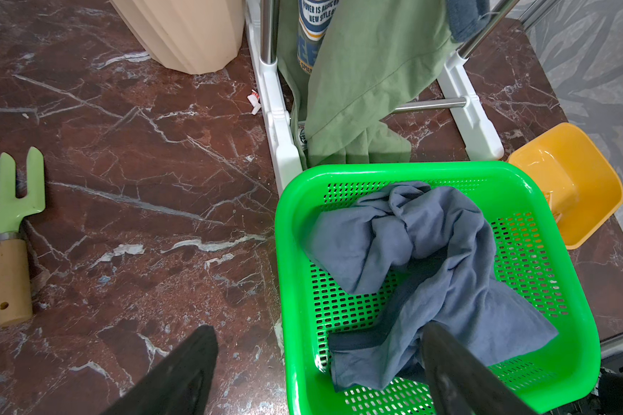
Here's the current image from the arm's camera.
Relative to my fingertips, how far to the side is the green basket near 550,376?
It's 26.9 centimeters to the right.
Looking at the wrist camera feed, what's the up/down separation between the green basket near 550,376 and the gripper's pointing line?
Roughly 20.6 centimeters down.
Could you estimate how far the green basket near 550,376 is from the camera?
27.8 centimeters.
